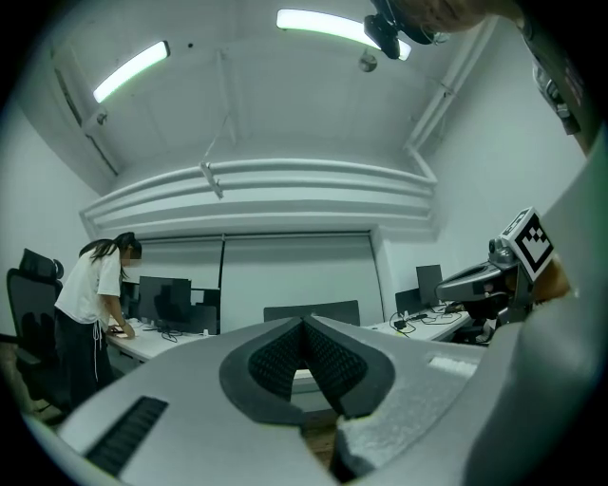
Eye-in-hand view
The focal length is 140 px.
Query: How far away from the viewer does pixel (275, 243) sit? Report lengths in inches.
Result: Its depth is about 62.4 in.
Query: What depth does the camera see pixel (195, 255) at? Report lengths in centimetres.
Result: 143.2 cm from the camera.
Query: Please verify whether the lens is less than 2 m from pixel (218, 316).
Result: Yes.
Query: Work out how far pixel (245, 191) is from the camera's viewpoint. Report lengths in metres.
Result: It's roughly 1.423 m from the lens.
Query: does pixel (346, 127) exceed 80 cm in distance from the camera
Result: Yes.
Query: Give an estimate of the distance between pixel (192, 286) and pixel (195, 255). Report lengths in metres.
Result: I'd say 0.350 m.
